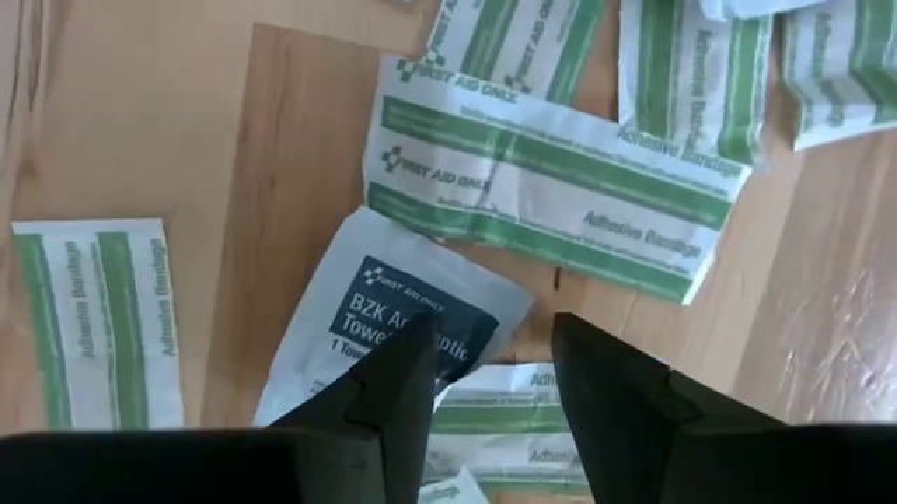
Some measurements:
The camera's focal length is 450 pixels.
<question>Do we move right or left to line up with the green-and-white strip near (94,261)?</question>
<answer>left</answer>
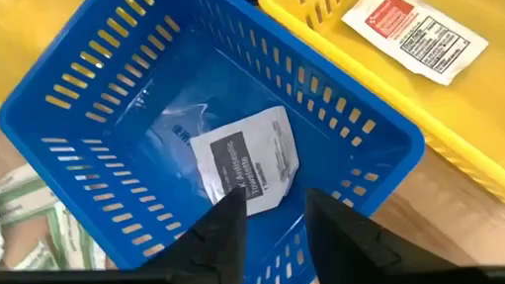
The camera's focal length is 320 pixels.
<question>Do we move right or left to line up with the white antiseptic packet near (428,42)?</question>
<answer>right</answer>
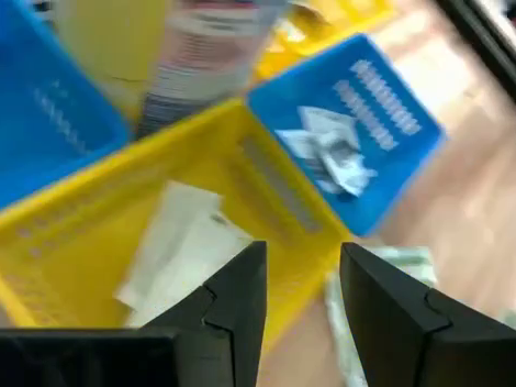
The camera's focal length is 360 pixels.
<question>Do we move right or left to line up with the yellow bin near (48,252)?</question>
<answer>left</answer>
